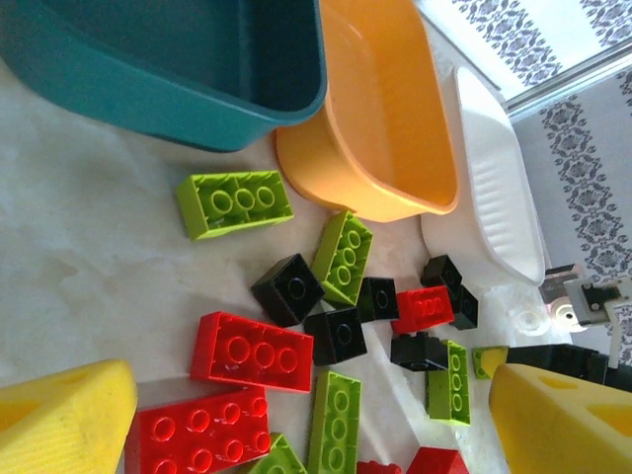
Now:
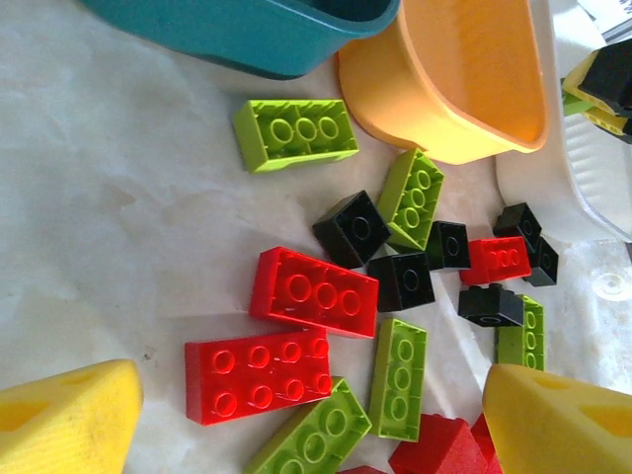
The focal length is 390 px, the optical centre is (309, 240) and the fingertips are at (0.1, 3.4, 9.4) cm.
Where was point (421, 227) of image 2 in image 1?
[352, 283]
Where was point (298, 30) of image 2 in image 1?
[235, 117]
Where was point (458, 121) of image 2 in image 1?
[381, 191]
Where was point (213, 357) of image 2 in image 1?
[153, 425]
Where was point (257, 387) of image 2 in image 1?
[197, 451]
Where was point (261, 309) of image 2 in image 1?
[201, 373]
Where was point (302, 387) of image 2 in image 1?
[241, 447]
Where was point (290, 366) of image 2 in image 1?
[230, 427]
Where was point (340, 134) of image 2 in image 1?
[276, 202]
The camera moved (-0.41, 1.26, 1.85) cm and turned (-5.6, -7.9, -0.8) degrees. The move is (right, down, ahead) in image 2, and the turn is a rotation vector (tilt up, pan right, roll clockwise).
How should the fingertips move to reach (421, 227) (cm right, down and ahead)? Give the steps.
Match in image 1: (352, 283)
Lens distortion: small
With the camera's turn undone = (352, 283) rotated by (5.6, 7.9, 0.8) degrees = (407, 246)
Disparity in y = 246 - 227 = 19 px
Pixels from centre = 246 - 240 = 6 px
Depth = (focal length · move down - pixels from centre · move ahead) / disparity = (390 · 1.26 - 6 · 1.85) / 19 = (491.4 - 11.1) / 19 = 480.3 / 19 = 25.3 cm
Right of the camera = (x - centre x) · depth / focal length = (421 - 309) · 25.3 / 390 = 7.3 cm
Down from the camera = (y - centre y) · depth / focal length = (227 - 240) · 25.3 / 390 = -0.8 cm
From the fingertips = (right, down, depth) - fingertips = (7.3, -0.8, 25.3) - (0.1, 3.4, 9.4) = (7.2, -4.2, 15.9) cm
Between the fingers? no
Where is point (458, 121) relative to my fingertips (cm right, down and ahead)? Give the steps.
Match in image 1: (381, 191)
Lens distortion: small
With the camera's turn undone = (381, 191) rotated by (5.6, 7.9, 0.8) degrees = (441, 151)
Disparity in y = 151 - 121 = 30 px
Pixels from centre = 151 - 240 = -89 px
Depth = (focal length · move down - pixels from centre · move ahead) / disparity = (390 · 1.26 - (-89) · 1.85) / 30 = (491.4 - (-164.65)) / 30 = 656.05 / 30 = 21.9 cm
Right of the camera = (x - centre x) · depth / focal length = (458 - 309) · 21.9 / 390 = 8.4 cm
Down from the camera = (y - centre y) · depth / focal length = (121 - 240) · 21.9 / 390 = -6.7 cm
From the fingertips = (right, down, depth) - fingertips = (8.4, -6.7, 21.9) - (0.1, 3.4, 9.4) = (8.3, -10.1, 12.5) cm
Between the fingers? no
